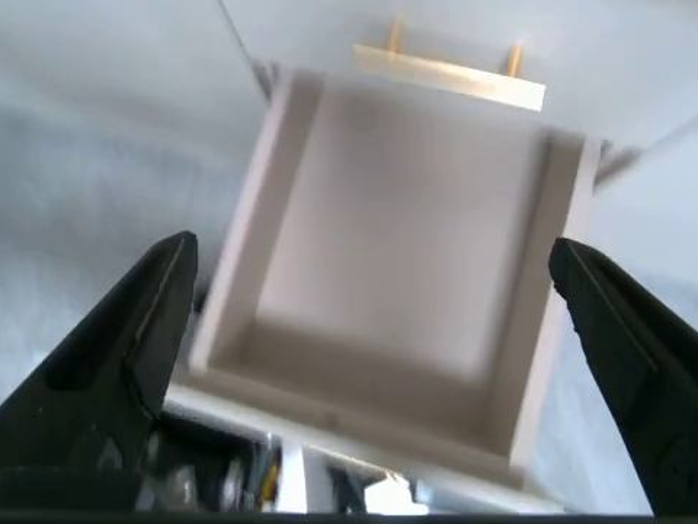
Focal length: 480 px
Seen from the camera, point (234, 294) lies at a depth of 546 mm.
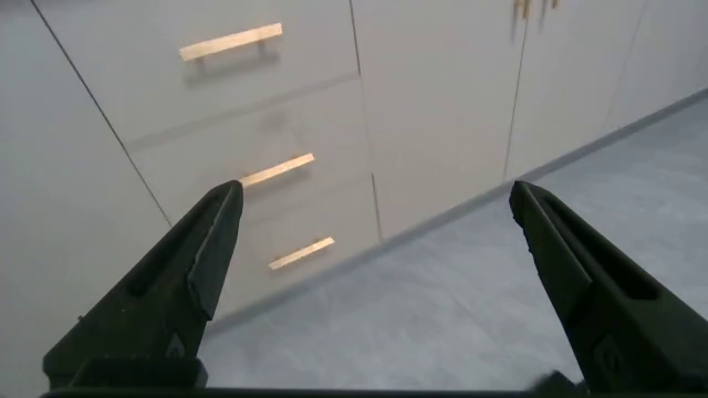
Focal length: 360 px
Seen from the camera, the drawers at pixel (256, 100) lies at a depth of 581 mm.
